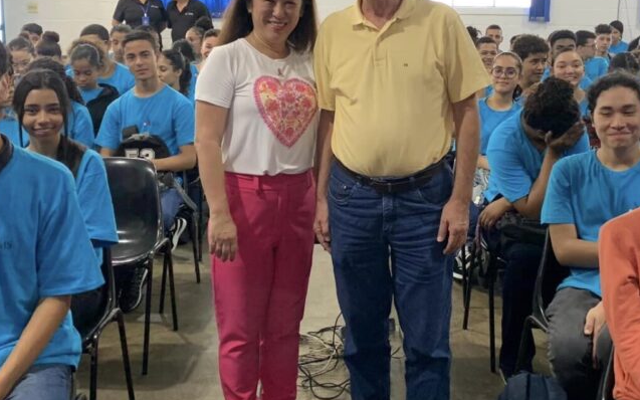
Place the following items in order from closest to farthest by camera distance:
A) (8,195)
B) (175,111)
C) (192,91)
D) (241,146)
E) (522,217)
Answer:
(8,195), (241,146), (522,217), (175,111), (192,91)

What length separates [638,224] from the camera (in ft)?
5.81

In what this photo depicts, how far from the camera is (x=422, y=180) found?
2021 millimetres

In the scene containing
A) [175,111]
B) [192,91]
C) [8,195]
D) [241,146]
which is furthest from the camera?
[192,91]

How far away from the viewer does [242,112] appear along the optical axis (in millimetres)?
2132

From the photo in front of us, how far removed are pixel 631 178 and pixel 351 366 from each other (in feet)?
3.22

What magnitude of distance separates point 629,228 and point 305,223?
0.90 metres

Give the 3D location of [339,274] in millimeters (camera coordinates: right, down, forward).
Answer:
(55, 207, 2186)

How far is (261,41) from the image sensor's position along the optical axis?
7.09ft

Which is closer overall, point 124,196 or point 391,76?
point 391,76

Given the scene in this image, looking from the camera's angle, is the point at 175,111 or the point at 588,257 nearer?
the point at 588,257

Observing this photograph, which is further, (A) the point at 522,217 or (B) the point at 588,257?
(A) the point at 522,217

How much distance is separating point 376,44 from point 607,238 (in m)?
0.74

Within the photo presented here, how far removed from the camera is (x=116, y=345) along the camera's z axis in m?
3.30

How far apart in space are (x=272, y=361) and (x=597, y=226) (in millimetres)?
1038

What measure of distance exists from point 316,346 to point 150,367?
659 mm

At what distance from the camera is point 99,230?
2.33 m

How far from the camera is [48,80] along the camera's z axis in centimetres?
264

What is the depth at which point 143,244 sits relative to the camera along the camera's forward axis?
2.98 m

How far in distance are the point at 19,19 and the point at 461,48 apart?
805cm

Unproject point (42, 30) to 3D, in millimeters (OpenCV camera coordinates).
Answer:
(-2917, -1791, 8306)

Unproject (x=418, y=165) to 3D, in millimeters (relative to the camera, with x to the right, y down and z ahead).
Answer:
(255, -90, 2000)

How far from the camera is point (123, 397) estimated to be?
284 cm
